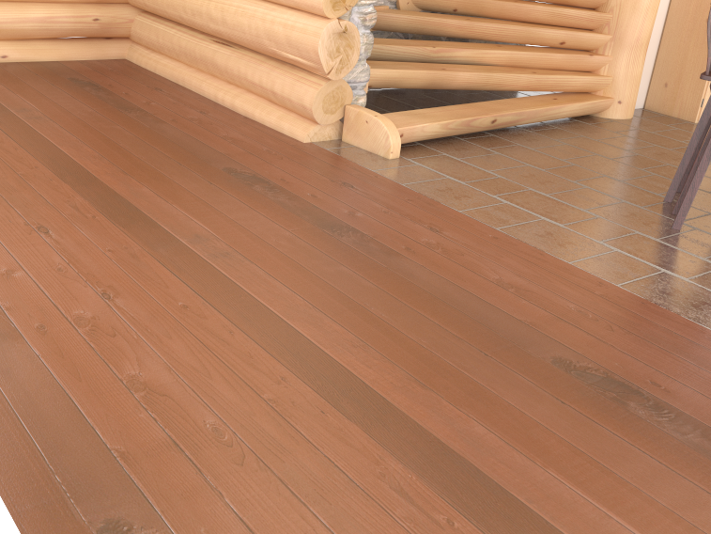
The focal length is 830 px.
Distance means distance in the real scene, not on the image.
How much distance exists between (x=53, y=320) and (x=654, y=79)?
6930 mm

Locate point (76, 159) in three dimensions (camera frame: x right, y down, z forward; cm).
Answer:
(-174, -67, 512)

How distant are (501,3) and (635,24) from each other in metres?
1.22

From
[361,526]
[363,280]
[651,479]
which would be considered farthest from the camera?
[363,280]

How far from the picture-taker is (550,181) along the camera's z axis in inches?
228

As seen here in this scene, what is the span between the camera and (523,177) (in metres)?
5.83

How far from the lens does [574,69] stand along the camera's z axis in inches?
305

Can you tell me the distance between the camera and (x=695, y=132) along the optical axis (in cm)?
546

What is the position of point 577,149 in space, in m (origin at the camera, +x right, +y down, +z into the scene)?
(1.77, -0.94, 6.72)

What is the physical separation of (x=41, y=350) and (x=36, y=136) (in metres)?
2.84

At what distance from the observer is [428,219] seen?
483 cm

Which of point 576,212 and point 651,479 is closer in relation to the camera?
point 651,479

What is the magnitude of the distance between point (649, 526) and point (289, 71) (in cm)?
449

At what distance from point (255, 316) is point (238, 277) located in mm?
380

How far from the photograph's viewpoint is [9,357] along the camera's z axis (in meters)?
2.99

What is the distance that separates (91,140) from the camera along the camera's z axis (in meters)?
5.51

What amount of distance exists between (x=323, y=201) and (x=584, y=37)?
3.96 m

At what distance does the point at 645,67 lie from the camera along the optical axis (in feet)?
27.3

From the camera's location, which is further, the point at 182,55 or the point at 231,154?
the point at 182,55

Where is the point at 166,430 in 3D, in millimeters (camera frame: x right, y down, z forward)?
(-618, 533, 2714)

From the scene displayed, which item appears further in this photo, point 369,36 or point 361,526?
point 369,36

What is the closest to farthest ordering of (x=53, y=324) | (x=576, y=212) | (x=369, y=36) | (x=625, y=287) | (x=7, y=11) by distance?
(x=53, y=324), (x=625, y=287), (x=576, y=212), (x=369, y=36), (x=7, y=11)

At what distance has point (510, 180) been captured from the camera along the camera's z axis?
573 centimetres
